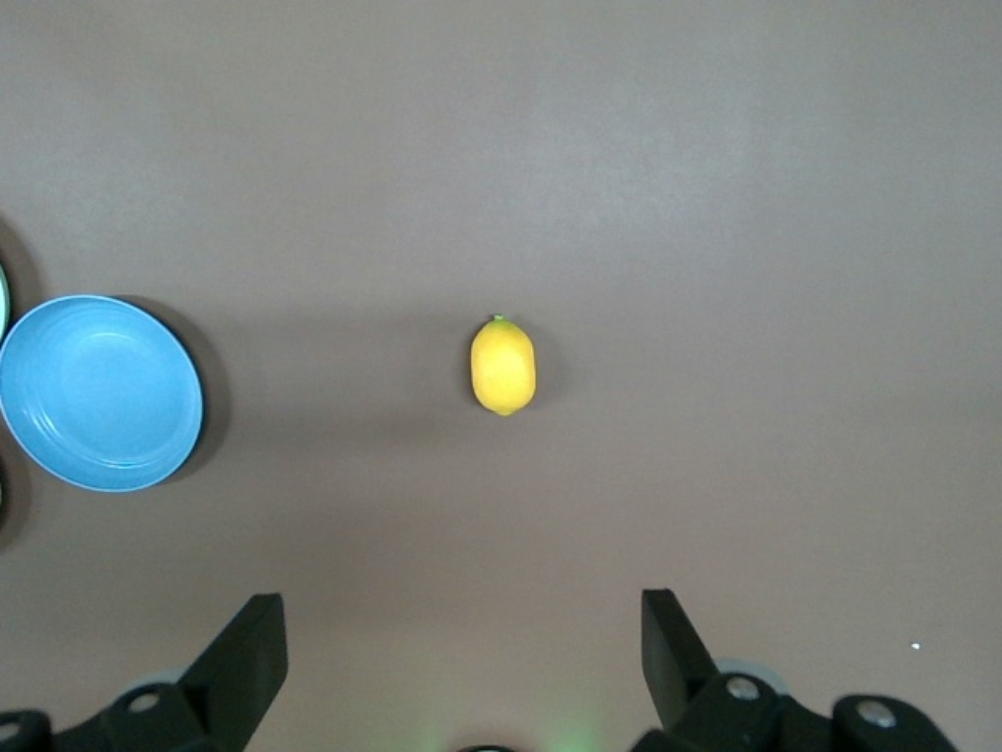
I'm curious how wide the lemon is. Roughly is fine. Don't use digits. Fifty-seven millimetres.
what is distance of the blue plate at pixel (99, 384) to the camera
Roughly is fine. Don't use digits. Five hundred ninety-eight millimetres.
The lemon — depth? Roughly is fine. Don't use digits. Five hundred forty-one millimetres.
